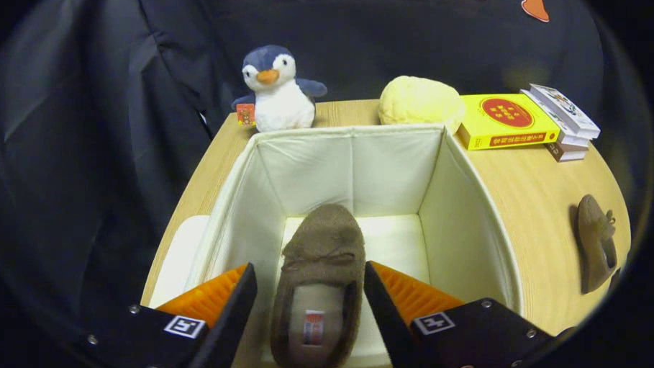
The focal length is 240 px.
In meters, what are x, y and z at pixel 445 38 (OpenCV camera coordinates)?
(0.324, -0.428, 0.448)

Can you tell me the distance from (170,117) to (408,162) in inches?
28.65

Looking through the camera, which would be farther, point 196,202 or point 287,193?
point 196,202

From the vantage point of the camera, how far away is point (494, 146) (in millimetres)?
389

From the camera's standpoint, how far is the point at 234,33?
49.6 cm

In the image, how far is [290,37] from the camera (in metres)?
0.504

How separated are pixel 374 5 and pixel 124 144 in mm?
835

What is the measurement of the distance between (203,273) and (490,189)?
16.45 inches

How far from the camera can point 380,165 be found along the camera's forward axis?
0.234 meters

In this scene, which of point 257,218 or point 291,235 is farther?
point 291,235

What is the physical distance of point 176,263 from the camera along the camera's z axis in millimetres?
288

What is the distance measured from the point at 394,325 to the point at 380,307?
0.023 metres

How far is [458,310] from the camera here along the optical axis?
70mm

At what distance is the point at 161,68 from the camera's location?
506 millimetres

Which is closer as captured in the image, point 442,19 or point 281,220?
point 281,220

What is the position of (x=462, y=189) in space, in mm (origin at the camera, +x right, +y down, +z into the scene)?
(114, 6, 174)

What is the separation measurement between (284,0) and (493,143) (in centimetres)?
62.1

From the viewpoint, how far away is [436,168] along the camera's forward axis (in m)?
0.230

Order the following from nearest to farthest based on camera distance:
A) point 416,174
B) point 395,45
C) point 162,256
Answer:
point 416,174
point 162,256
point 395,45

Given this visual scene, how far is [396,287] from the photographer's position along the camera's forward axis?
0.107 meters

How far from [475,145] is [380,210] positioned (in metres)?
0.275

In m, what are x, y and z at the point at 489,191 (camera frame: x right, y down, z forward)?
(0.277, 0.018, 0.333)

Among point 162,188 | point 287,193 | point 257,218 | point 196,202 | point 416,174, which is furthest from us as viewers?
point 162,188
